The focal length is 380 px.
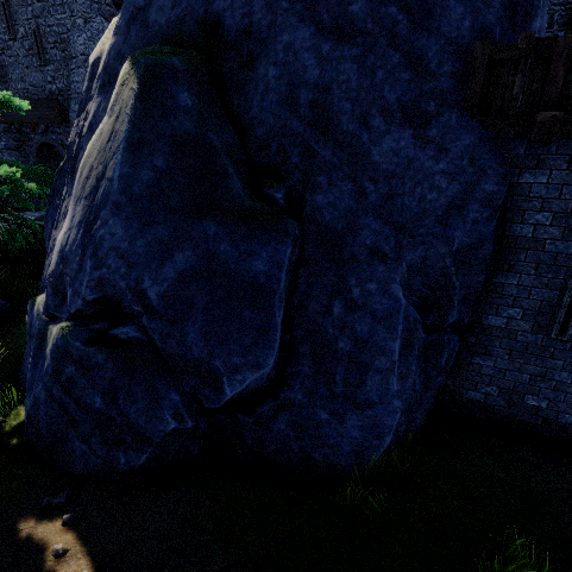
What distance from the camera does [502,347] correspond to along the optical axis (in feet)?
20.9

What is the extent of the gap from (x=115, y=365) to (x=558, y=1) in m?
13.3

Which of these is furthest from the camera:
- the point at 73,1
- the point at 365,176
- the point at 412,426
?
the point at 73,1

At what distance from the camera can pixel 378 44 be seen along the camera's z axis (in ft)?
18.7

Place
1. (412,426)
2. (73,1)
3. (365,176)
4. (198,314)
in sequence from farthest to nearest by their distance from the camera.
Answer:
(73,1), (412,426), (365,176), (198,314)

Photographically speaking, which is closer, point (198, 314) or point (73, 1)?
point (198, 314)

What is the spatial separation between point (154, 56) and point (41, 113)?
22919 mm

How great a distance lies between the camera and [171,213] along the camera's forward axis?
5506mm

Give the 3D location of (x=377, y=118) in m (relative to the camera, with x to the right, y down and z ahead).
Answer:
(1.29, -2.34, 5.67)

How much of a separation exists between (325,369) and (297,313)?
0.93 metres

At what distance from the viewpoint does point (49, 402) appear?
581cm

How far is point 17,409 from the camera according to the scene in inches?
281

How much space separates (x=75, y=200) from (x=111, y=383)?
3.01 meters

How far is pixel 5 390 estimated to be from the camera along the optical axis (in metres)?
7.68

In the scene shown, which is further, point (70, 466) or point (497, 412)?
point (497, 412)

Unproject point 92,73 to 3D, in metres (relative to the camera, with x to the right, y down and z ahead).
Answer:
(-4.11, -4.45, 8.54)

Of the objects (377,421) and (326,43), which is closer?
(377,421)

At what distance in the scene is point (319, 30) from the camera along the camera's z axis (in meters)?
5.99

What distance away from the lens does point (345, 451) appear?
5542mm

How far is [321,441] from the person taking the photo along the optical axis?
5551mm

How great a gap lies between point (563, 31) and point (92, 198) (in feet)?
39.5

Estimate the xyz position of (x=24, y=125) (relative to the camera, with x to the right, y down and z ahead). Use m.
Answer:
(-16.91, -10.21, 25.67)

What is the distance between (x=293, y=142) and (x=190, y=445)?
192 inches
